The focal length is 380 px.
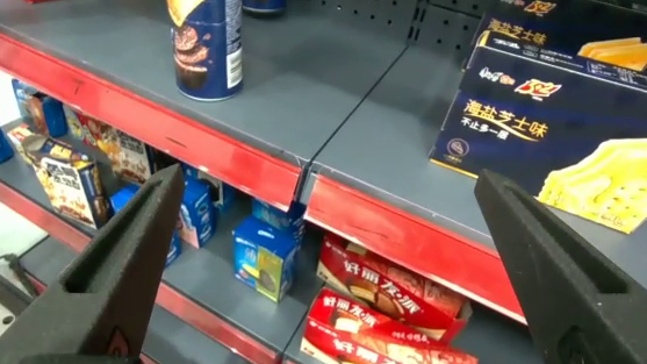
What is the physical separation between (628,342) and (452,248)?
0.684 ft

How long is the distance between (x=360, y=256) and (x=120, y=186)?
1.642 feet

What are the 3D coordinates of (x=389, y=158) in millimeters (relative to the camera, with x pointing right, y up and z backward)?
(55, 19, -319)

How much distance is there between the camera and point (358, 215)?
291 mm

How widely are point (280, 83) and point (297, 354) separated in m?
0.41

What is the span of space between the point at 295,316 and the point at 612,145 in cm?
49.4

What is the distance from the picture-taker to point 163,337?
31.56 inches

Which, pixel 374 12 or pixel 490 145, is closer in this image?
pixel 490 145

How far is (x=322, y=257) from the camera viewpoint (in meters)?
0.64

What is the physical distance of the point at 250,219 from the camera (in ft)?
1.94

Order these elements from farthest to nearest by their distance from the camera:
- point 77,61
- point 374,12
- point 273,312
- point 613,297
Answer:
point 273,312, point 374,12, point 77,61, point 613,297

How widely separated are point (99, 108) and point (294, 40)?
9.12 inches

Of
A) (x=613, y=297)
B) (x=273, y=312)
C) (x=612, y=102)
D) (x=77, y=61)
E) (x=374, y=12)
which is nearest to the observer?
(x=613, y=297)

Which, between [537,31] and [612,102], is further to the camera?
[537,31]

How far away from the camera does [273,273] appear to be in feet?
1.92

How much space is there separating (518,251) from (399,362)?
1.473 feet

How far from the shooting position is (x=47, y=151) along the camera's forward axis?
0.62 meters

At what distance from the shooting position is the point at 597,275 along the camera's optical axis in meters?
0.09

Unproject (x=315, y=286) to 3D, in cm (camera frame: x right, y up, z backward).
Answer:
(-1.5, -18.2, -65.5)

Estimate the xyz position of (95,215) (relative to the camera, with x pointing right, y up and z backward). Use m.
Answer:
(-0.406, -0.060, -0.656)

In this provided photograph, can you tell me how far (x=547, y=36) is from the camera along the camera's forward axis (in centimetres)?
38.8

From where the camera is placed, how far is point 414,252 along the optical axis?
0.930 feet
